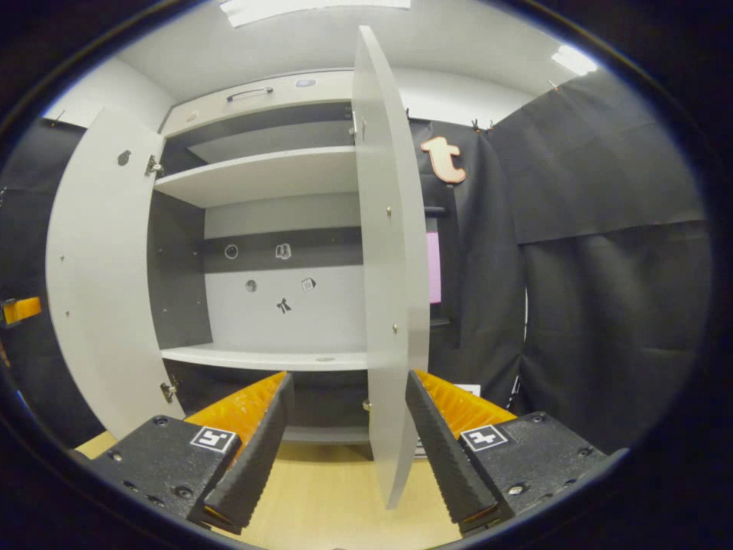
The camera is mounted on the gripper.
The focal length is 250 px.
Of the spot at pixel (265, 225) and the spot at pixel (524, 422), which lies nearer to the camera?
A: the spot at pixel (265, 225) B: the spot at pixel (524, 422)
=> B
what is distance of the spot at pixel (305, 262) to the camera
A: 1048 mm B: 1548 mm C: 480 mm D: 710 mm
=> D
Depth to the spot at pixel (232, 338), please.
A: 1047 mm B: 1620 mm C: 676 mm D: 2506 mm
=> C
